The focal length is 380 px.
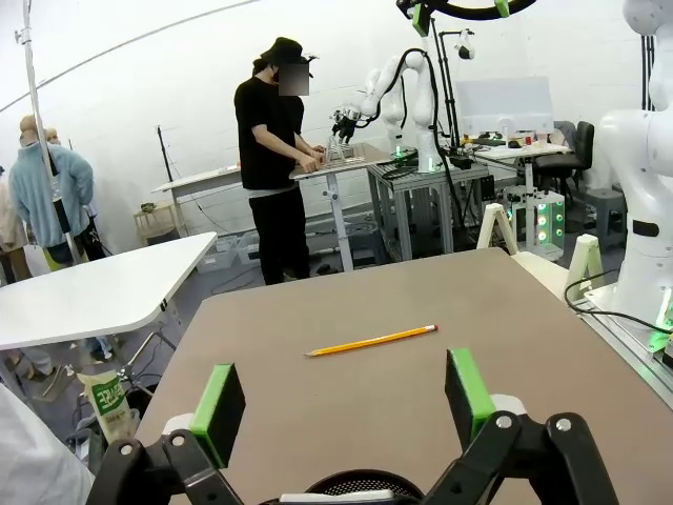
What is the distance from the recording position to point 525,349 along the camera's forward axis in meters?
0.427

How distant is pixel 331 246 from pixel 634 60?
3.522 metres

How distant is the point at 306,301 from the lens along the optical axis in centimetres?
65.6

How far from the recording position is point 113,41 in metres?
3.296

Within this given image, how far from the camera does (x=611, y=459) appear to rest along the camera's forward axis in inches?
9.82

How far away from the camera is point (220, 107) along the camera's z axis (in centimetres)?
369.2

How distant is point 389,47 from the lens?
349.6 cm

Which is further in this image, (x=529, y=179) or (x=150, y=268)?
(x=529, y=179)

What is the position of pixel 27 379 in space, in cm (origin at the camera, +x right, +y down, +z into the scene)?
(-245.9, 93.6, 220.5)

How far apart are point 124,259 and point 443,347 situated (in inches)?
43.25

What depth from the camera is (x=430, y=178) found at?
83.79 inches

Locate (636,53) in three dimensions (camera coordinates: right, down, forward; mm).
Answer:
(2839, -1974, 2394)

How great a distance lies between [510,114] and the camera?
6.942 ft

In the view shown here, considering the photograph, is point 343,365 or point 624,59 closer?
point 343,365

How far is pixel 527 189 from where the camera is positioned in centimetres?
224.4

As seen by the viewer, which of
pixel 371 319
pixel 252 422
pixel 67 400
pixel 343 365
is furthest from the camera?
pixel 67 400

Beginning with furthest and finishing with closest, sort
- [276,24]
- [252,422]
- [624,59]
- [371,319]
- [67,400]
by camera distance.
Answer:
1. [276,24]
2. [624,59]
3. [67,400]
4. [371,319]
5. [252,422]

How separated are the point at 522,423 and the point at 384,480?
0.149 m

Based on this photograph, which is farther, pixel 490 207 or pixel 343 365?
pixel 490 207

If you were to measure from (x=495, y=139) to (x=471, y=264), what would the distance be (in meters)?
1.970

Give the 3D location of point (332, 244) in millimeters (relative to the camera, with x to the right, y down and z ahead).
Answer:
(-41, -153, 3464)

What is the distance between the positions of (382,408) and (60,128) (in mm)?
5044

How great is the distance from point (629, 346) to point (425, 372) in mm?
442
